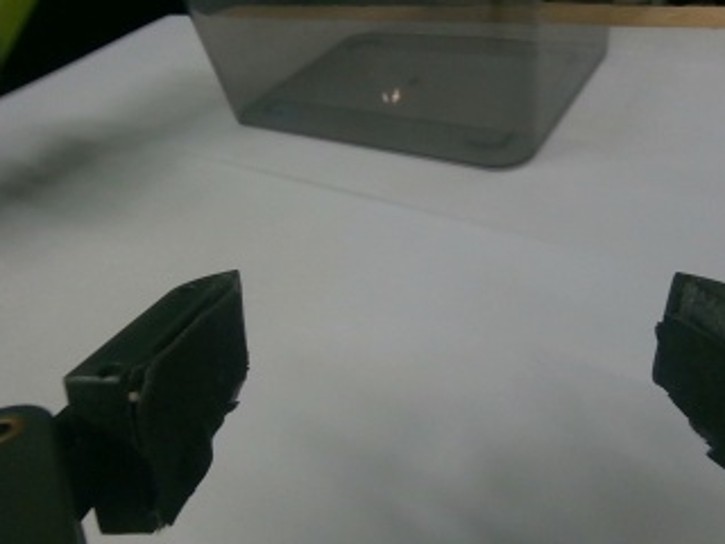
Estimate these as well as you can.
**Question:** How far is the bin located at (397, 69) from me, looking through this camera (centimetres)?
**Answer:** It's roughly 24.4cm from the lens.

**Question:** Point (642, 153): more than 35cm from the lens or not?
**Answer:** no

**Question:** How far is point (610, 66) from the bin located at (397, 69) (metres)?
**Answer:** About 0.160m, straight-line.

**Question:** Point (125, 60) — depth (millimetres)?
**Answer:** It's 532mm away.

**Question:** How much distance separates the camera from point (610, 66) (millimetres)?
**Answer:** Somewhere near 307mm.

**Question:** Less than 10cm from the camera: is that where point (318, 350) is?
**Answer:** no

